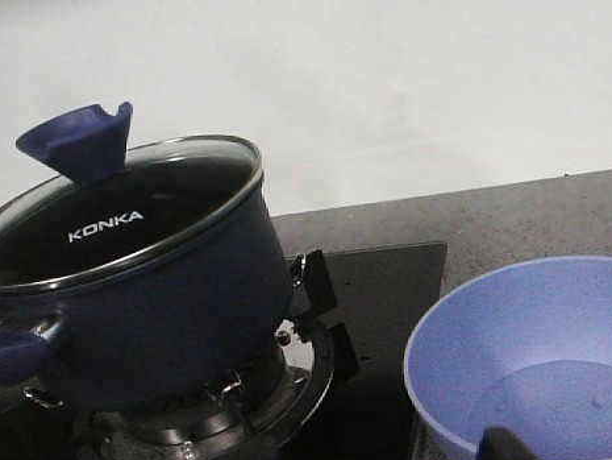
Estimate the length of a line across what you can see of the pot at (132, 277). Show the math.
Physical size ≈ 16.6 cm
Edges: (123, 104), (123, 407)
Size in pixels = 407 - 104 = 303 px
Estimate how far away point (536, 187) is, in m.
0.584
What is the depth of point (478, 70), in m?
0.558
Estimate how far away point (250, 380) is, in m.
0.394
